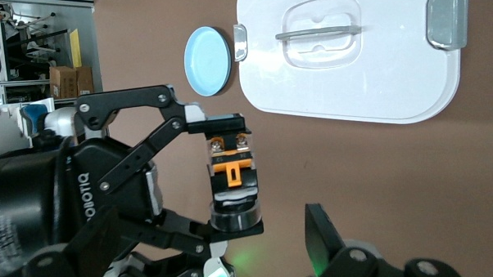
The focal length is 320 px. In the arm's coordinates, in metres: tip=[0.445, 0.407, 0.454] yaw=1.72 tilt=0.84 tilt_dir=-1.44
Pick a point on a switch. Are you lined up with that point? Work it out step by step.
Switch: at (231, 180)
Going straight down, the gripper lands at: (448, 110)
Offset right in the picture ≈ -0.020 m
Offset up in the picture ≈ 0.003 m
Picture right, in the arm's axes = (cos(yaw), sin(yaw)) = (cos(1.72), sin(1.72)) = (-0.149, 0.989)
Picture up, in the arm's axes = (-sin(yaw), cos(yaw)) = (-0.989, -0.149)
Move = offset right × picture right + offset up × picture up = -0.020 × (-0.149, 0.989) + 0.003 × (-0.989, -0.149) = (0.000, -0.020) m
Target = tip + move = (0.445, 0.407) + (0.000, -0.020) = (0.445, 0.387) m
Length of the move = √(0.000² + (-0.020)²) = 0.02000 m
Lined up (within 0.02 m)? 0.02000 ≥ 0.02, so no
